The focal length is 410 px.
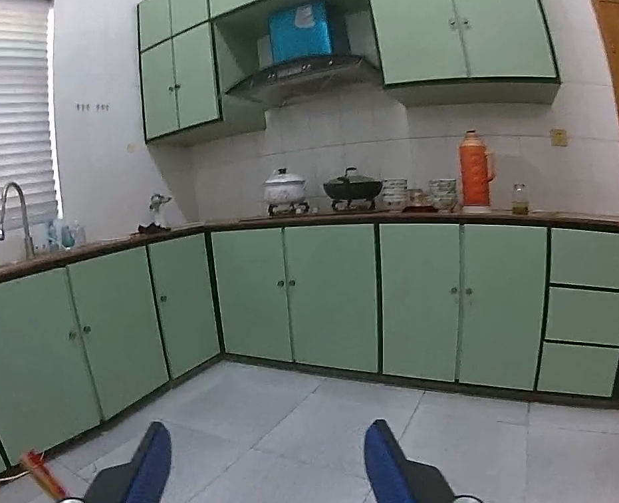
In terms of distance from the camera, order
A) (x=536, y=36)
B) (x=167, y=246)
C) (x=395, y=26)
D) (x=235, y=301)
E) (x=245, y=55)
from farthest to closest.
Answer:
(x=245, y=55)
(x=235, y=301)
(x=167, y=246)
(x=395, y=26)
(x=536, y=36)

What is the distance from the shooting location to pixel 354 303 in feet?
6.055

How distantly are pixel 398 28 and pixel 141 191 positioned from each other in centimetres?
176.2

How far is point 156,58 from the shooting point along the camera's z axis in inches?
89.60

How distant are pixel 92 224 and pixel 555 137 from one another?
8.281 ft

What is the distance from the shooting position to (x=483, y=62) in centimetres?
149.2

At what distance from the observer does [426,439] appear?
135.0 centimetres

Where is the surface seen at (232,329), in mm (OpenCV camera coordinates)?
(-427, 427, 2212)

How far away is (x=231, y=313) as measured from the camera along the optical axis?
7.187 feet

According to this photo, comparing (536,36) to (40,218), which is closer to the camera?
(536,36)

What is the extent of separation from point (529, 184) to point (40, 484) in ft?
7.240

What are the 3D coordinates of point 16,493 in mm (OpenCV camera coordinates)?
(-1048, 826, 987)

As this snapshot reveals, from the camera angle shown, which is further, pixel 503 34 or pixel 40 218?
pixel 40 218

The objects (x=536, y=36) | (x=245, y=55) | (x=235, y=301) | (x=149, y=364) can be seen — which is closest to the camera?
(x=536, y=36)

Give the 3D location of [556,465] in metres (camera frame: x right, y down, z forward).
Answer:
(0.880, 0.676, 1.074)

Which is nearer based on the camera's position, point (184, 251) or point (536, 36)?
point (536, 36)

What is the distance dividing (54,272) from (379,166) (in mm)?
1722

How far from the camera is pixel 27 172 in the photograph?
5.599 feet

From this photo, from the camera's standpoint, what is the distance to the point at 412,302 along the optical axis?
171.5cm

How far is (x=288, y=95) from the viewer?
228.0 centimetres

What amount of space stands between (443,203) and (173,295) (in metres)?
1.337

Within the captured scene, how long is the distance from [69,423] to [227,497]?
755 mm

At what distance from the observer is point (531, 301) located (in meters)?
1.468
